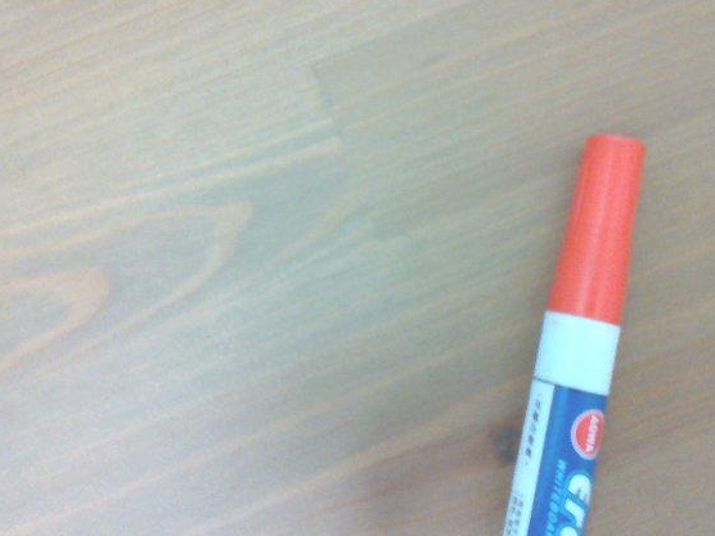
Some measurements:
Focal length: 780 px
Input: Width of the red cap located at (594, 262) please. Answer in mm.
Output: 13
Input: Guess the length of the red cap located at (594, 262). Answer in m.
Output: 0.041
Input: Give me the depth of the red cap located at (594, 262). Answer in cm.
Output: 16.7
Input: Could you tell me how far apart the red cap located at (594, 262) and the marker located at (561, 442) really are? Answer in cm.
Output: 3.8
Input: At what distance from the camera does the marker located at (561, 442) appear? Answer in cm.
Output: 16.1
